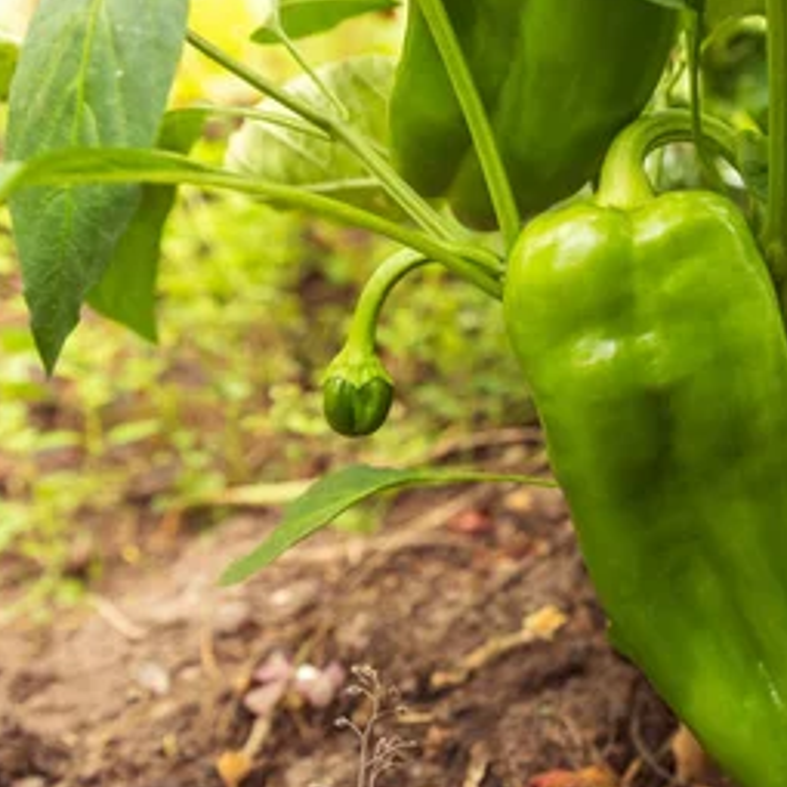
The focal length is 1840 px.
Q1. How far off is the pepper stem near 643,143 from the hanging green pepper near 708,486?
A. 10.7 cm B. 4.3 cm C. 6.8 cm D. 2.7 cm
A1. C. 6.8 cm

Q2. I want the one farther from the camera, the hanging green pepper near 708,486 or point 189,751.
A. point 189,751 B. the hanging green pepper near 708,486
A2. A. point 189,751

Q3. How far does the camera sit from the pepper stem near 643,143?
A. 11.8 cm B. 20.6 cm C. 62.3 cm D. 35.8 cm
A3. D. 35.8 cm

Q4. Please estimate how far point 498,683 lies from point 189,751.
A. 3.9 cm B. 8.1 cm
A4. B. 8.1 cm

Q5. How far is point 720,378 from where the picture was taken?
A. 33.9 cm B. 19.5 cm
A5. A. 33.9 cm

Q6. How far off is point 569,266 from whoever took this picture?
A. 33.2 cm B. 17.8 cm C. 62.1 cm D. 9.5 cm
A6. A. 33.2 cm

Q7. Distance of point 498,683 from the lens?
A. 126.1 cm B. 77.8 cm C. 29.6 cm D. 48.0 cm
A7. D. 48.0 cm

